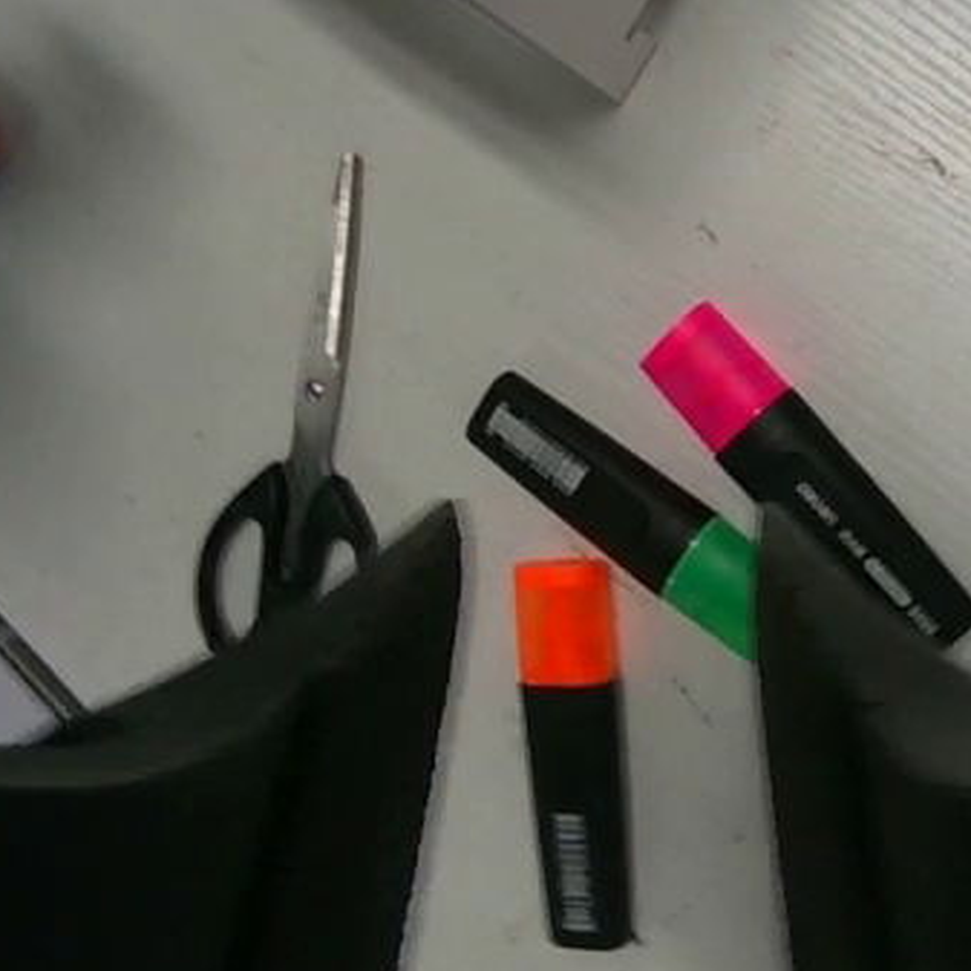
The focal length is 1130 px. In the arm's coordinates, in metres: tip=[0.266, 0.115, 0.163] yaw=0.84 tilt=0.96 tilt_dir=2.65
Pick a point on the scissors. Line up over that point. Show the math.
Scissors: pixel (303, 511)
Where the gripper would land: (810, 486)
Gap right in the image ~ -0.156 m
Gap up in the image ~ -0.011 m
Image right, in the arm's axes = (cos(yaw), sin(yaw)) = (cos(0.84), sin(0.84)) = (0.667, 0.745)
Image up, in the arm's axes = (-sin(yaw), cos(yaw)) = (-0.745, 0.667)
Move = gap right * image right + gap up * image up = -0.156 * (0.667, 0.745) + (-0.011) * (-0.745, 0.667) = (-0.096, -0.124) m
New position = tip + move = (0.266, 0.115) + (-0.096, -0.124) = (0.170, -0.009) m
Distance to move = sqrt((-0.096)**2 + (-0.124)**2) = 0.157 m
Lined up before moving (within 0.02 m)? 0.157 >= 0.02, so no
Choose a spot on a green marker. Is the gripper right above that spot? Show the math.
Green marker: pixel (580, 471)
Where the gripper would land: (810, 486)
Gap right in the image ~ -0.062 m
Gap up in the image ~ 0.003 m
Image right, in the arm's axes = (cos(yaw), sin(yaw)) = (cos(0.84), sin(0.84)) = (0.667, 0.745)
Image up, in the arm's axes = (-sin(yaw), cos(yaw)) = (-0.745, 0.667)
Move = gap right * image right + gap up * image up = -0.062 * (0.667, 0.745) + 0.003 * (-0.745, 0.667) = (-0.044, -0.044) m
New position = tip + move = (0.266, 0.115) + (-0.044, -0.044) = (0.222, 0.071) m
Distance to move = sqrt((-0.044)**2 + (-0.044)**2) = 0.062 m
Lined up (within 0.02 m)? 0.062 >= 0.02, so no
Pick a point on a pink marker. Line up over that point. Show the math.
Pink marker: pixel (716, 376)
Where the gripper would land: (810, 486)
Gap right in the image ~ -0.024 m
Gap up in the image ~ 0.028 m
Image right, in the arm's axes = (cos(yaw), sin(yaw)) = (cos(0.84), sin(0.84)) = (0.667, 0.745)
Image up, in the arm's axes = (-sin(yaw), cos(yaw)) = (-0.745, 0.667)
Move = gap right * image right + gap up * image up = -0.024 * (0.667, 0.745) + 0.028 * (-0.745, 0.667) = (-0.037, 0.001) m
New position = tip + move = (0.266, 0.115) + (-0.037, 0.001) = (0.229, 0.116) m
Distance to move = sqrt((-0.037)**2 + 0.001**2) = 0.037 m
Lined up before moving (within 0.02 m)? 0.037 >= 0.02, so no
